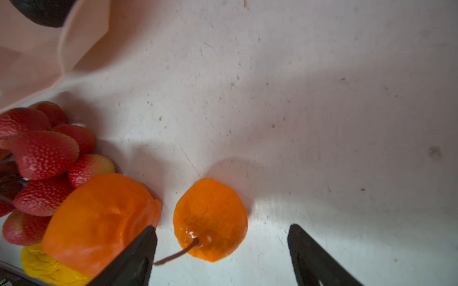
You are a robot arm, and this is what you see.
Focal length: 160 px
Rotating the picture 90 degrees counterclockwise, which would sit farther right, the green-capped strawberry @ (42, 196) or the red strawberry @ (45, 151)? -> The green-capped strawberry.
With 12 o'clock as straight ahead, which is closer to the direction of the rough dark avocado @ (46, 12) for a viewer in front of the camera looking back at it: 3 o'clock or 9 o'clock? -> 3 o'clock.
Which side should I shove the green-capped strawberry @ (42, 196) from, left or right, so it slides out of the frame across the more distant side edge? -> Left.
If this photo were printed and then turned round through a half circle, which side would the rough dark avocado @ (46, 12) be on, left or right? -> Right.
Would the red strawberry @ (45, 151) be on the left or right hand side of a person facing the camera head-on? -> Right.
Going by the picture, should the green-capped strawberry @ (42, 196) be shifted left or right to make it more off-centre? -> Left.
